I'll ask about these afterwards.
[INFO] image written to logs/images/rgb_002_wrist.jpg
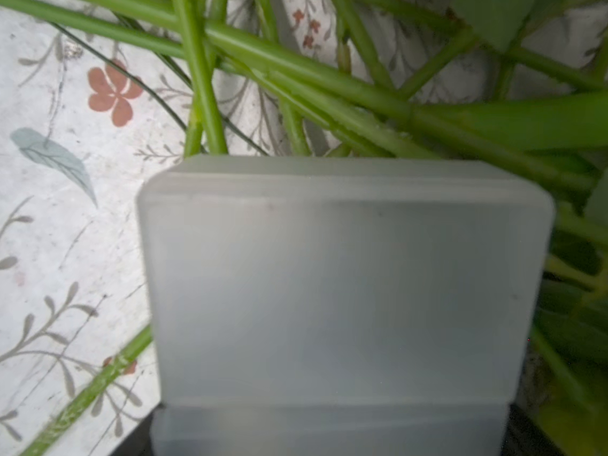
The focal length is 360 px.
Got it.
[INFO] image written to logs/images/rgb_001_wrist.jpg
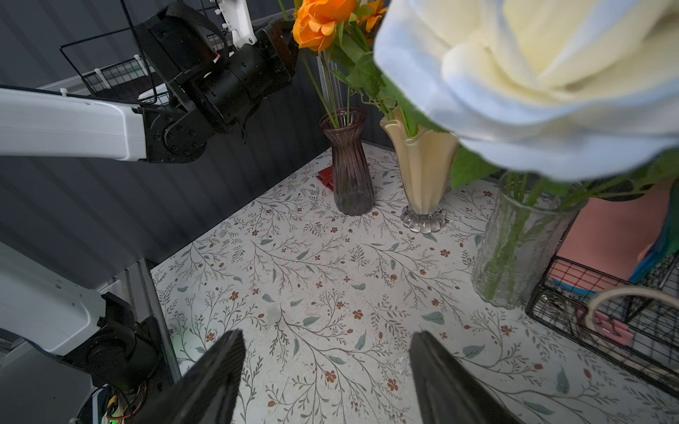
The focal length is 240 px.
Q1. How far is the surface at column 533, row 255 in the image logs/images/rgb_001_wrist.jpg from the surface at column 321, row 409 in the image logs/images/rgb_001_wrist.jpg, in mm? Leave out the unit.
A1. 331

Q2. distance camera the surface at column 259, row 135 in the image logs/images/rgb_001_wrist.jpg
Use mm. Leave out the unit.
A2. 732

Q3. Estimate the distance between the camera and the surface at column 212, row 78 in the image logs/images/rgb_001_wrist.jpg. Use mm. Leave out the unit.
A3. 293

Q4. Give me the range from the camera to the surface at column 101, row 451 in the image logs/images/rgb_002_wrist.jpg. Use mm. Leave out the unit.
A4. 147

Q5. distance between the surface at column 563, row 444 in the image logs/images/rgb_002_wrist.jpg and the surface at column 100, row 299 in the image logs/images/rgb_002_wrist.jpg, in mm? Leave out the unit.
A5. 164

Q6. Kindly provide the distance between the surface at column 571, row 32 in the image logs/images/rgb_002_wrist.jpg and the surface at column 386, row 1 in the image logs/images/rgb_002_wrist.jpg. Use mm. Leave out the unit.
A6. 76

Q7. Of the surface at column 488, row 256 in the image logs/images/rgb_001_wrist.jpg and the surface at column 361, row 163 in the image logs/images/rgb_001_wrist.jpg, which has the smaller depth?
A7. surface at column 488, row 256 in the image logs/images/rgb_001_wrist.jpg

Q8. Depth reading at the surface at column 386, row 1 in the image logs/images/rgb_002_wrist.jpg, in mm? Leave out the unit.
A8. 116

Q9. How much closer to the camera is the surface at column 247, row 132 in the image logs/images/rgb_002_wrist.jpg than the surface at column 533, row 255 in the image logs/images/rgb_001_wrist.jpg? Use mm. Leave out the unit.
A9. 161

